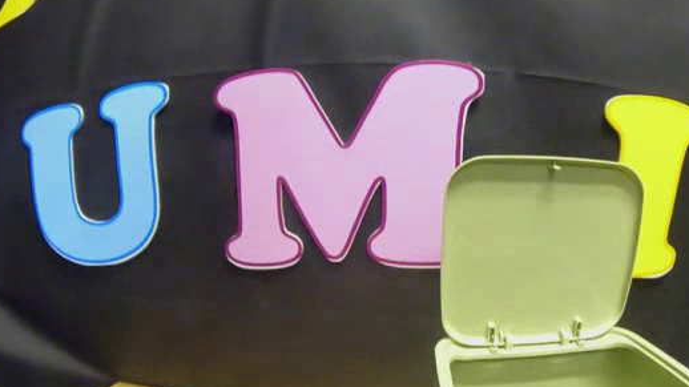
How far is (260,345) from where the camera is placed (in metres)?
0.672

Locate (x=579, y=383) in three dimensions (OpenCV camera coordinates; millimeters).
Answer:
(252, 233, 371)

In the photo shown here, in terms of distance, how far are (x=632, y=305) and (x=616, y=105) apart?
352 mm

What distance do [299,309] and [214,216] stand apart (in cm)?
20.5

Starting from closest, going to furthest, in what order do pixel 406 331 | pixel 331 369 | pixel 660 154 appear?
pixel 660 154
pixel 406 331
pixel 331 369

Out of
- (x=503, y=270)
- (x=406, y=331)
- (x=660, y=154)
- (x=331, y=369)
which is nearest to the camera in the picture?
(x=503, y=270)

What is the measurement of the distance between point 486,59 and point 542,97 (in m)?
0.093

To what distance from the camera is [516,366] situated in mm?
373

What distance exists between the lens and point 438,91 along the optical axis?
52.8 centimetres

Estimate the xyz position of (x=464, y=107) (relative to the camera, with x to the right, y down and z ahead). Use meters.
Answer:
(0.147, -0.130, 0.525)

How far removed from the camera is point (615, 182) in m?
0.333

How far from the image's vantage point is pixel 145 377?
784mm

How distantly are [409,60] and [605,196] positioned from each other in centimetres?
31.8

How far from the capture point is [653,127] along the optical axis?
471mm

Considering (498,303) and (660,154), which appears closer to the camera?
(498,303)

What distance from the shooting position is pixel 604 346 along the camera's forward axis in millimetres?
342

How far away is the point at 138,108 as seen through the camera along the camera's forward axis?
1.953 ft

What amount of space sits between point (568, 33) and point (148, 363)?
3.213ft

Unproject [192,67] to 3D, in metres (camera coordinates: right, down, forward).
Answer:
(-0.232, -0.217, 0.582)

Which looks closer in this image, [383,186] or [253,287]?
[383,186]

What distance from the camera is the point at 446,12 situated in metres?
0.515

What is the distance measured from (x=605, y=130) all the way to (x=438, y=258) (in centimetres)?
30.8
